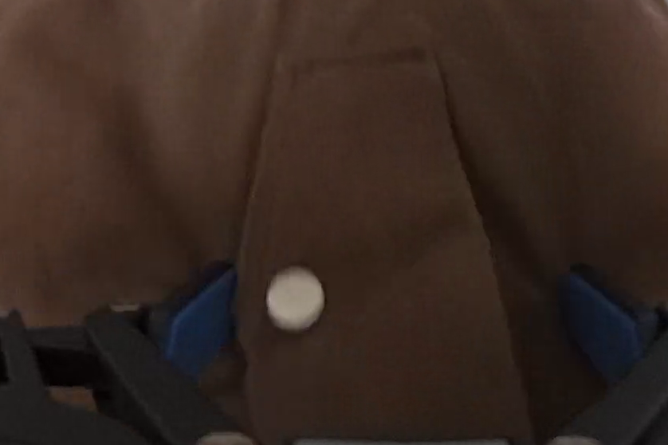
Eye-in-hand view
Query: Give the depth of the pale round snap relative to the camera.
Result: Around 12.3 centimetres
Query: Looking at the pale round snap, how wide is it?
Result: Around 1.3 centimetres
